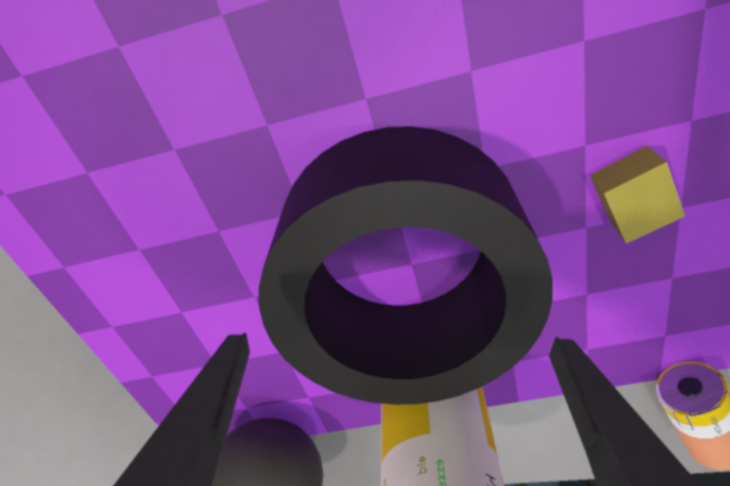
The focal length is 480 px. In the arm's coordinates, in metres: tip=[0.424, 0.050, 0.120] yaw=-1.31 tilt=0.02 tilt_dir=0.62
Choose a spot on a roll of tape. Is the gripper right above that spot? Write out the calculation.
Roll of tape: pixel (415, 335)
Spot straight below the gripper: (394, 215)
Offset right in the picture: about 0.012 m
Offset up in the picture: about -0.052 m
Picture right, in the arm's axes = (cos(yaw), sin(yaw)) = (cos(-1.31), sin(-1.31)) = (0.258, -0.966)
Picture up, in the arm's axes = (-sin(yaw), cos(yaw)) = (0.966, 0.258)
Move = offset right * picture right + offset up * picture up = 0.012 * (0.258, -0.966) + (-0.052) * (0.966, 0.258) = (-0.047, -0.025) m
New position = tip + move = (0.424, 0.050) + (-0.047, -0.025) = (0.377, 0.025) m
Length of the move = sqrt((-0.047)^2 + (-0.025)^2) = 0.053 m
Lined up (within 0.02 m)? 0.053 >= 0.02, so no
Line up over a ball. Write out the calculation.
Ball: pixel (267, 474)
Spot straight below the gripper: (394, 215)
Offset right in the picture: about -0.061 m
Offset up in the picture: about -0.129 m
Picture right, in the arm's axes = (cos(yaw), sin(yaw)) = (cos(-1.31), sin(-1.31)) = (0.258, -0.966)
Picture up, in the arm's axes = (-sin(yaw), cos(yaw)) = (0.966, 0.258)
Move = offset right * picture right + offset up * picture up = -0.061 * (0.258, -0.966) + (-0.129) * (0.966, 0.258) = (-0.140, 0.026) m
New position = tip + move = (0.424, 0.050) + (-0.140, 0.026) = (0.284, 0.076) m
Length of the move = sqrt((-0.140)^2 + 0.026^2) = 0.142 m
Lined up to begin with (within 0.02 m)? 0.142 >= 0.02, so no
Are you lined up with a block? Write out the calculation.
Block: pixel (638, 194)
Spot straight below the gripper: (394, 215)
Offset right in the picture: about 0.094 m
Offset up in the picture: about 0.022 m
Picture right, in the arm's axes = (cos(yaw), sin(yaw)) = (cos(-1.31), sin(-1.31)) = (0.258, -0.966)
Picture up, in the arm's axes = (-sin(yaw), cos(yaw)) = (0.966, 0.258)
Move = offset right * picture right + offset up * picture up = 0.094 * (0.258, -0.966) + 0.022 * (0.966, 0.258) = (0.046, -0.085) m
New position = tip + move = (0.424, 0.050) + (0.046, -0.085) = (0.470, -0.035) m
Length of the move = sqrt(0.046^2 + (-0.085)^2) = 0.097 m
Lined up (within 0.02 m)? 0.097 >= 0.02, so no
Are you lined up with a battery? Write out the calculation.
Battery: pixel (704, 414)
Spot straight below the gripper: (394, 215)
Offset right in the picture: about 0.161 m
Offset up in the picture: about -0.093 m
Picture right, in the arm's axes = (cos(yaw), sin(yaw)) = (cos(-1.31), sin(-1.31)) = (0.258, -0.966)
Picture up, in the arm's axes = (-sin(yaw), cos(yaw)) = (0.966, 0.258)
Move = offset right * picture right + offset up * picture up = 0.161 * (0.258, -0.966) + (-0.093) * (0.966, 0.258) = (-0.048, -0.180) m
New position = tip + move = (0.424, 0.050) + (-0.048, -0.180) = (0.376, -0.130) m
Length of the move = sqrt((-0.048)^2 + (-0.180)^2) = 0.186 m
Lined up (within 0.02 m)? 0.186 >= 0.02, so no
